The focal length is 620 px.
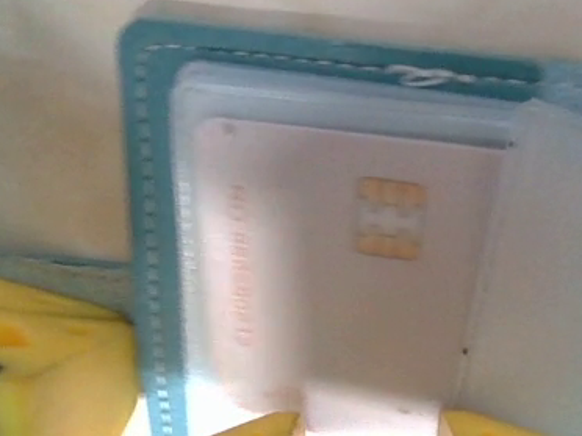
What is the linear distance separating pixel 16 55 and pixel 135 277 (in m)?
0.039

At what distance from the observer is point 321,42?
0.265ft

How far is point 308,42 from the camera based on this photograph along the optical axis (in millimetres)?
81

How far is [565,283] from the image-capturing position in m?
0.079

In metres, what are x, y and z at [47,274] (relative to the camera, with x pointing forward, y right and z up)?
(0.115, -0.042, -0.010)

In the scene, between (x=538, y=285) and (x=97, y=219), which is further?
(x=97, y=219)

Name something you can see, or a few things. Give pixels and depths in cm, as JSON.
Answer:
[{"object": "pale credit card", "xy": [338, 264], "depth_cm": 8.7}]

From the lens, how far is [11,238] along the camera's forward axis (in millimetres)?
116

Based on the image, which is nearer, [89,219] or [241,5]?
[241,5]

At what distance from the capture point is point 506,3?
2.85 inches

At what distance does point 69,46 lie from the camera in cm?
9.6

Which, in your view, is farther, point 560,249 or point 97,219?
point 97,219

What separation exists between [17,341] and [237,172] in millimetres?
39

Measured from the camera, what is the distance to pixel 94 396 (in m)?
0.094

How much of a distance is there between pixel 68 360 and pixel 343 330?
0.038 meters

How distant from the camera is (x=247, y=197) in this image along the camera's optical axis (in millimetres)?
88

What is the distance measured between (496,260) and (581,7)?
34mm

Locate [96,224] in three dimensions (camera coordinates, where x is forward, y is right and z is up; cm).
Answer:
(10.8, -3.2, -0.1)
